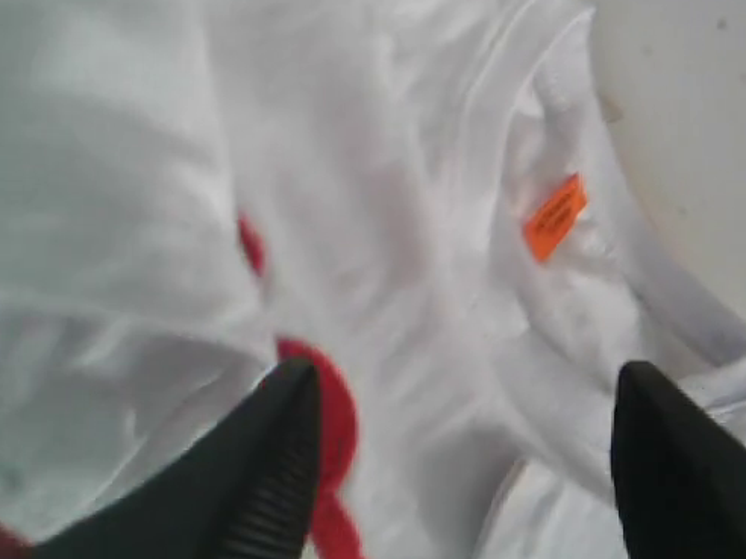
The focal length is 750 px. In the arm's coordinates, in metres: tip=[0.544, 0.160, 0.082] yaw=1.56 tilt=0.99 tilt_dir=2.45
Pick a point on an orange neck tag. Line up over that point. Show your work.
Orange neck tag: pixel (552, 221)
Where the gripper would land: (236, 430)
Gap right in the image ~ 0.113 m
Gap up in the image ~ 0.079 m
Image right, in the arm's axes = (cos(yaw), sin(yaw)) = (cos(1.56), sin(1.56)) = (0.011, 1.000)
Image up, in the arm's axes = (-sin(yaw), cos(yaw)) = (-1.000, 0.011)
Move = gap right * image right + gap up * image up = 0.113 * (0.011, 1.000) + 0.079 * (-1.000, 0.011) = (-0.078, 0.114) m
Goal = tip + move = (0.544, 0.160) + (-0.078, 0.114) = (0.466, 0.274) m
Distance to move = sqrt((-0.078)**2 + 0.114**2) = 0.138 m
Already lined up (within 0.02 m)? 0.138 >= 0.02, so no
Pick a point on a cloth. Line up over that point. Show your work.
Cloth: pixel (343, 62)
Where the gripper would land: (236, 430)
Gap right in the image ~ 0.019 m
Gap up in the image ~ 0.104 m
Image right, in the arm's axes = (cos(yaw), sin(yaw)) = (cos(1.56), sin(1.56)) = (0.011, 1.000)
Image up, in the arm's axes = (-sin(yaw), cos(yaw)) = (-1.000, 0.011)
Move = gap right * image right + gap up * image up = 0.019 * (0.011, 1.000) + 0.104 * (-1.000, 0.011) = (-0.104, 0.020) m
Goal = tip + move = (0.544, 0.160) + (-0.104, 0.020) = (0.440, 0.180) m
Distance to move = sqrt((-0.104)**2 + 0.020**2) = 0.106 m
Already lined up (within 0.02 m)? 0.106 >= 0.02, so no
